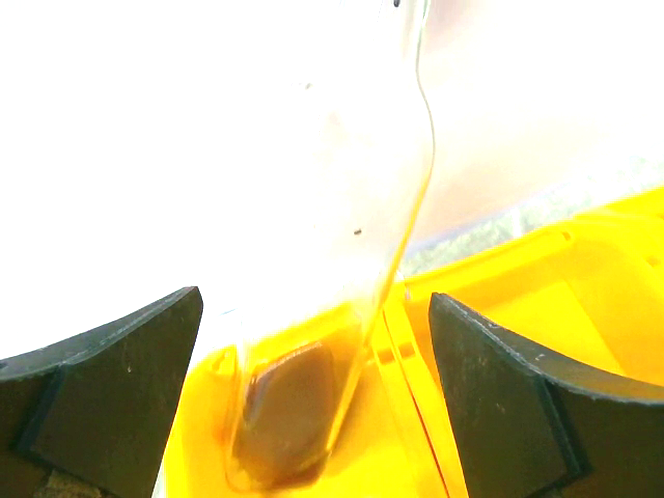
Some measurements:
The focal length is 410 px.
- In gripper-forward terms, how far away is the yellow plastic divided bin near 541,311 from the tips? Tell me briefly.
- That'd be 47 millimetres.
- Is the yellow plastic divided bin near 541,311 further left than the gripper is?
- no
